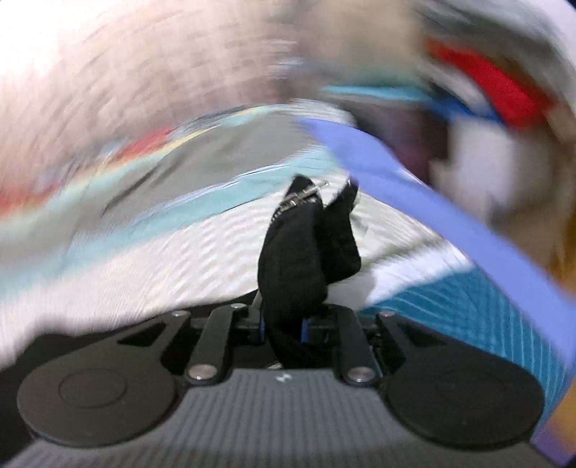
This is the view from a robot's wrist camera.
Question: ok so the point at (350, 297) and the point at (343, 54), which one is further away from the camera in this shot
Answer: point at (343, 54)

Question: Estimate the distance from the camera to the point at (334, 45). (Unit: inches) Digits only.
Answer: 21.8

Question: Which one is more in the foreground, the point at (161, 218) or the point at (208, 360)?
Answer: point at (208, 360)

